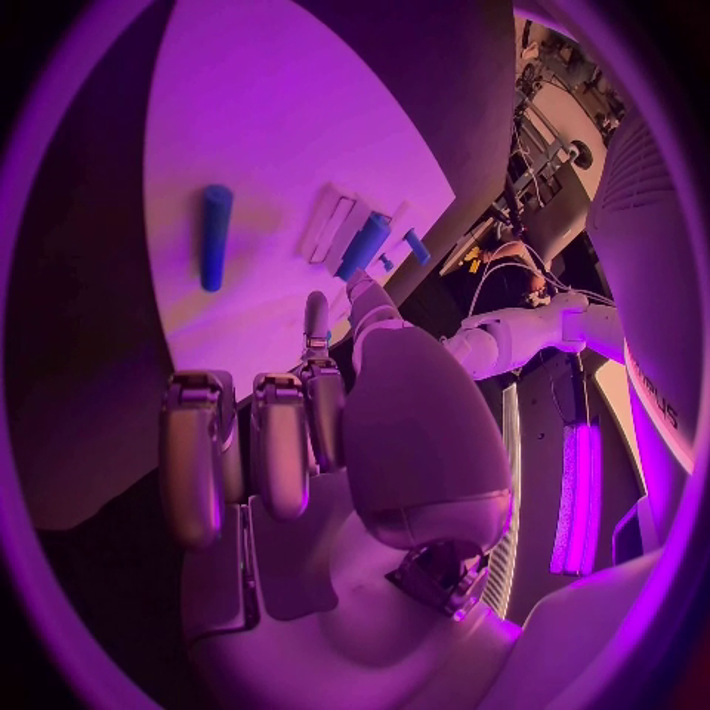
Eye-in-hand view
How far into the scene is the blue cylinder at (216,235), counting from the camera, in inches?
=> 3.1 in.
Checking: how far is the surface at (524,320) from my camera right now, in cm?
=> 32.8 cm.
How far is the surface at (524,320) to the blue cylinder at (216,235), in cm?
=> 50.7 cm.
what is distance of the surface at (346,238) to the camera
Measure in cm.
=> 15.9 cm.
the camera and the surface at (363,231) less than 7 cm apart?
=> Nope.
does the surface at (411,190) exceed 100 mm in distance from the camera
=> Yep.
